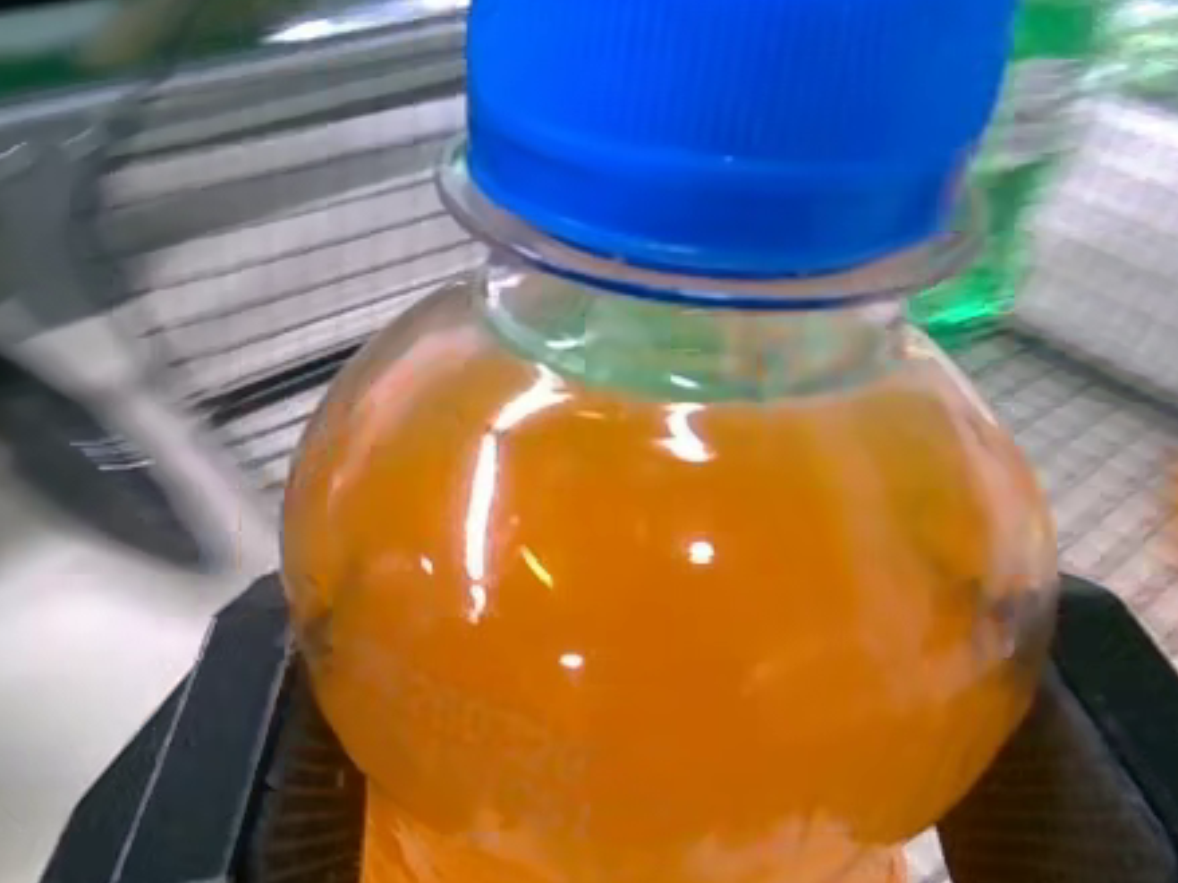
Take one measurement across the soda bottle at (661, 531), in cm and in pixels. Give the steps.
Real size ≈ 5.2 cm
Opposite edges: (283, 531), (1053, 531)
Size in pixels = 1053 - 283 = 770 px
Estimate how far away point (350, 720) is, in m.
0.071
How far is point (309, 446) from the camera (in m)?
0.074
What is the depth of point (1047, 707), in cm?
7.1
